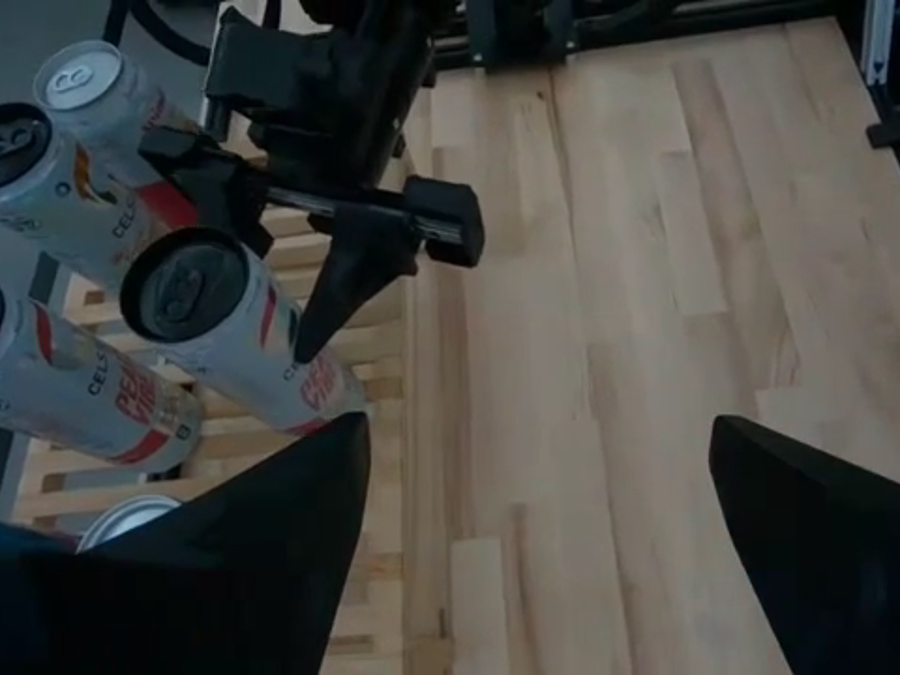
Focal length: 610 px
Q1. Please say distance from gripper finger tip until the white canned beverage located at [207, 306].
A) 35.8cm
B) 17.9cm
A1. B) 17.9cm

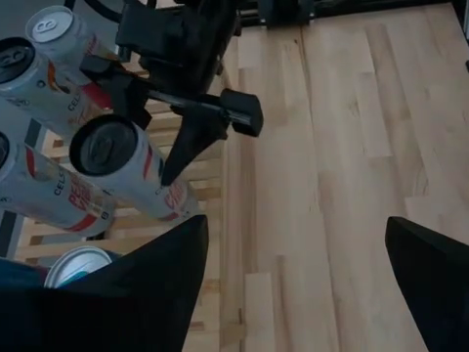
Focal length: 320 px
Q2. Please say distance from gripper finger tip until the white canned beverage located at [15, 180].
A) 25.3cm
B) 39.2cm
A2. A) 25.3cm

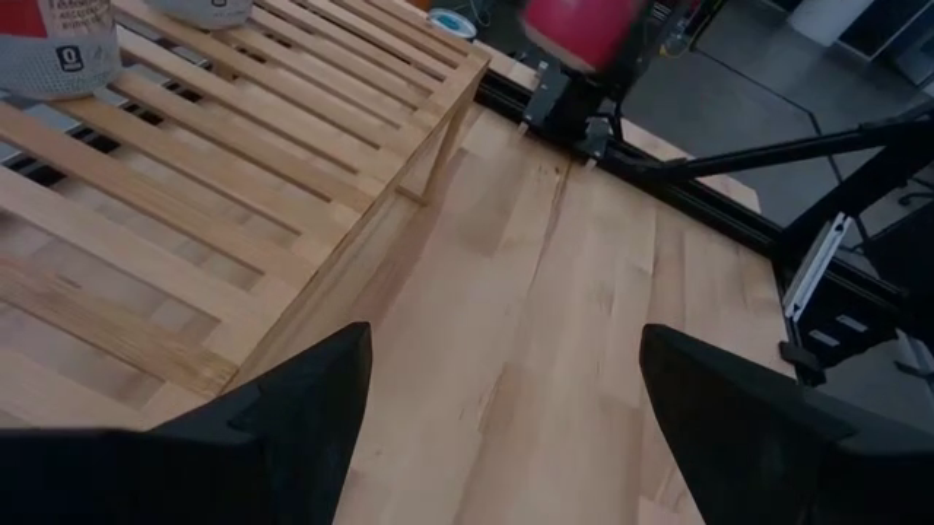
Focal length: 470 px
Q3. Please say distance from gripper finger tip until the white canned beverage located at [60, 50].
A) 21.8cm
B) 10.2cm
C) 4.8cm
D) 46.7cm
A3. A) 21.8cm

